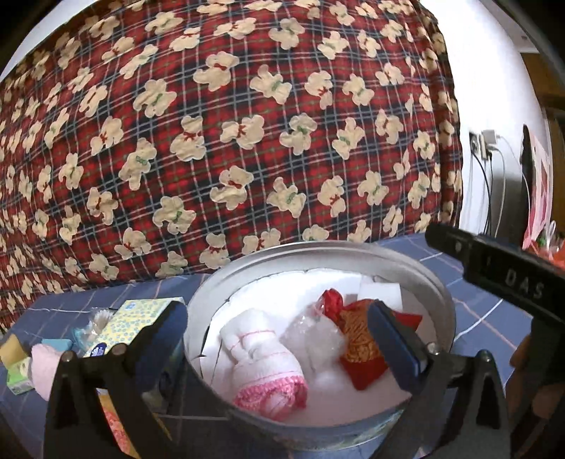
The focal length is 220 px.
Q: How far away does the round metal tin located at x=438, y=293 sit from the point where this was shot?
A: approx. 17.6 centimeters
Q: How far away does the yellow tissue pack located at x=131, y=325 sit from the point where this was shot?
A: approx. 17.9 centimeters
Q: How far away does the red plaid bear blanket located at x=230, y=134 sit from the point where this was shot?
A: approx. 31.5 centimeters
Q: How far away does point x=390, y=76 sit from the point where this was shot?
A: approx. 32.5 centimeters
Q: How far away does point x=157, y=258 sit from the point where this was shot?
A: approx. 36.1 centimeters
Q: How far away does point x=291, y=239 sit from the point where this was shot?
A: approx. 42.1 centimeters
